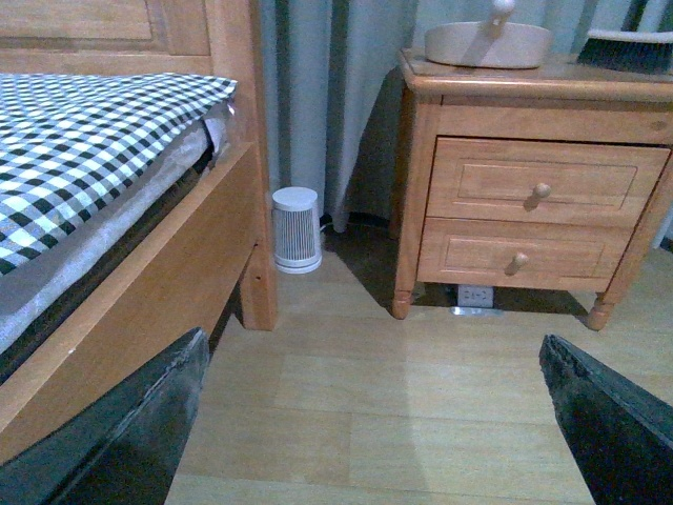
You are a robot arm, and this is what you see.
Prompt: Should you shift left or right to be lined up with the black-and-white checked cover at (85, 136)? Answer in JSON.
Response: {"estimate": "left"}

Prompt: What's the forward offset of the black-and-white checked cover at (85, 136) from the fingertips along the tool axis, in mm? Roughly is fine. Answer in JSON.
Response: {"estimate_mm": 247}

